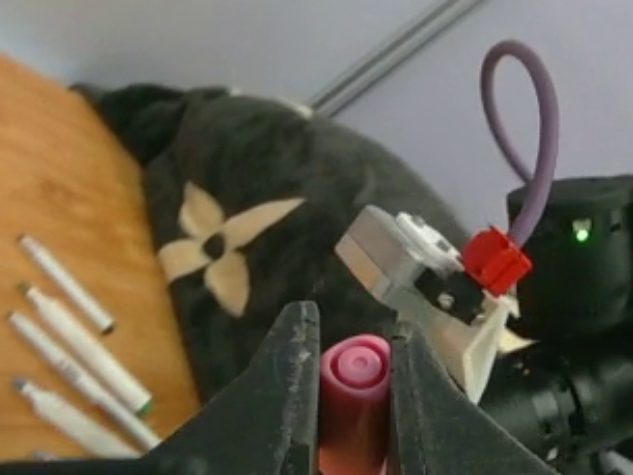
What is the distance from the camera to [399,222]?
0.307m

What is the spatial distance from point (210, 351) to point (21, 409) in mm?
190

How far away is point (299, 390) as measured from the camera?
0.355 feet

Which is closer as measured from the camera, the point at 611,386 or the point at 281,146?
the point at 611,386

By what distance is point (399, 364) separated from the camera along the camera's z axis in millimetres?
122

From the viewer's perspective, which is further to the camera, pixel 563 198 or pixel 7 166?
pixel 7 166

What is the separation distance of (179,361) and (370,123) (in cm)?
89.3

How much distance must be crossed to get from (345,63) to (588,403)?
2.992 feet

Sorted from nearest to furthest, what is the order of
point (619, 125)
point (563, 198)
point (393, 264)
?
point (393, 264) < point (563, 198) < point (619, 125)

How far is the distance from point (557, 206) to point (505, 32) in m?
0.664

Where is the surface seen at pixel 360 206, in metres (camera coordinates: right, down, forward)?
(0.035, -0.025, 0.644)

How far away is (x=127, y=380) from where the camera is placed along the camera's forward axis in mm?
108

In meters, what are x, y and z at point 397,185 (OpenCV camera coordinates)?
(0.070, -0.045, 0.700)

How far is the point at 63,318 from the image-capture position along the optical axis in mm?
499

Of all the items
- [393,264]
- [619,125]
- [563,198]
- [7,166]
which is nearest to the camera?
[393,264]

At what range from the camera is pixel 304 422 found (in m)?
0.100

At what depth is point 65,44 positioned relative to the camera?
74.1cm

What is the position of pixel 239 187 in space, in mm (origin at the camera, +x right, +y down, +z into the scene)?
(-63, -41, 677)

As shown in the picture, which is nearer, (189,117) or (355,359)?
(355,359)

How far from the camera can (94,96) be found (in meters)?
0.770

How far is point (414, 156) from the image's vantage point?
96.5cm

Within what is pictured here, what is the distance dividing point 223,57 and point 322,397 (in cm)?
77.2
